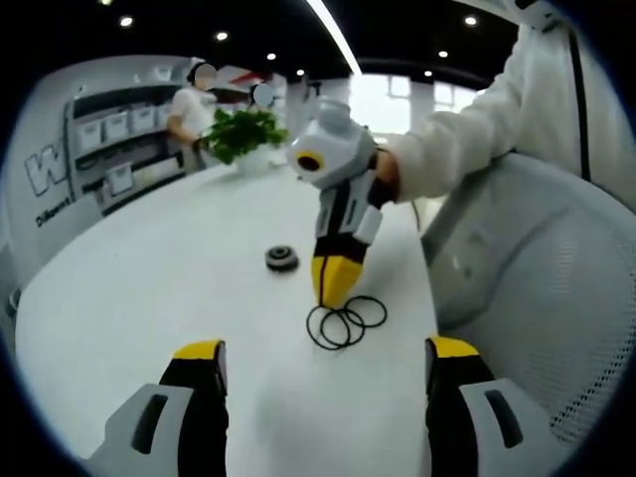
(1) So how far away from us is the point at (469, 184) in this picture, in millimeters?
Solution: Somewhere near 256 mm.
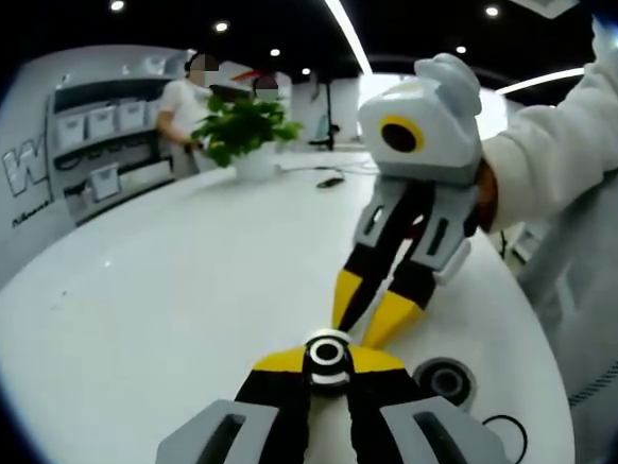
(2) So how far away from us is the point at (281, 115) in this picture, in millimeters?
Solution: Somewhere near 648 mm.
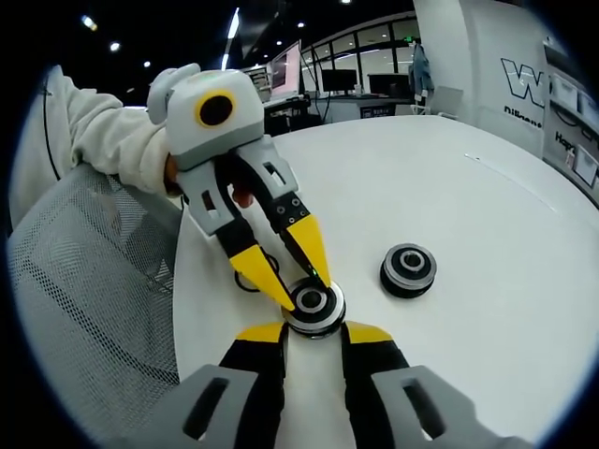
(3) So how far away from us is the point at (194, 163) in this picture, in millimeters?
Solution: Somewhere near 116 mm.
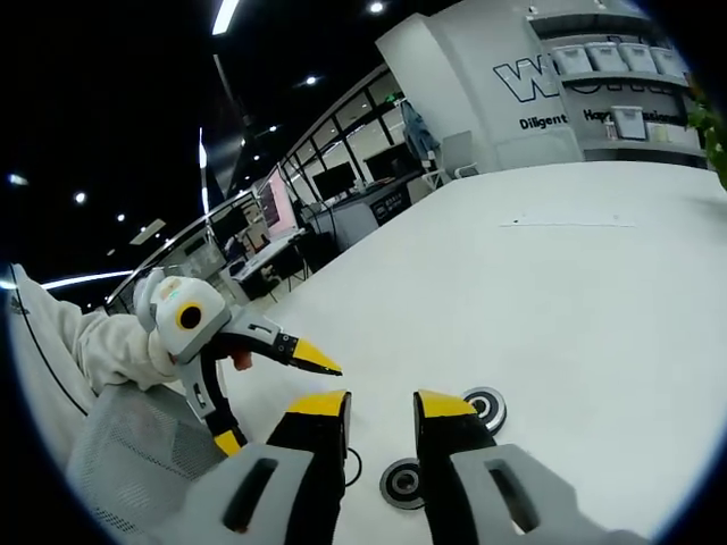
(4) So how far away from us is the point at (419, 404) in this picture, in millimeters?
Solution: Somewhere near 92 mm.
